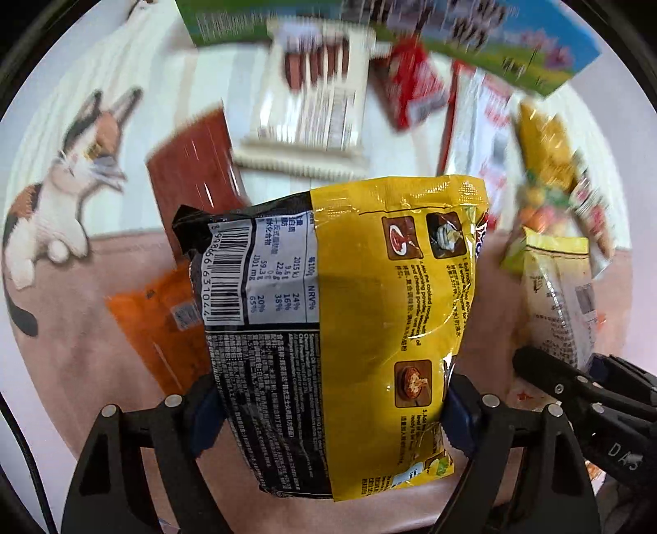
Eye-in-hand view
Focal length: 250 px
can see the cream wafer pack:
Y
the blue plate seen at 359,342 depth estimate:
blue plate not visible
pale striped tabletop (x, y):
210,86
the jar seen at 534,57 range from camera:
not in view
pixel 265,284 depth:
7 centimetres
real distance the orange packet seen at 160,325 to pixel 280,337:
12 centimetres
brown sachet pixel:
193,160
pixel 400,226 ↔ pixel 533,298 distance:
18 centimetres
